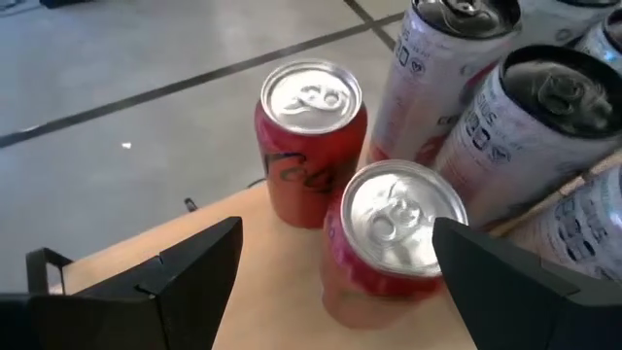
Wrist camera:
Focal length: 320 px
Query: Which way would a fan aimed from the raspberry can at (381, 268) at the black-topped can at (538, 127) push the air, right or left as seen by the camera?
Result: right
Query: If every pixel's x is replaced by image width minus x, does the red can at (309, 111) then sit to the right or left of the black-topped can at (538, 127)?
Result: right
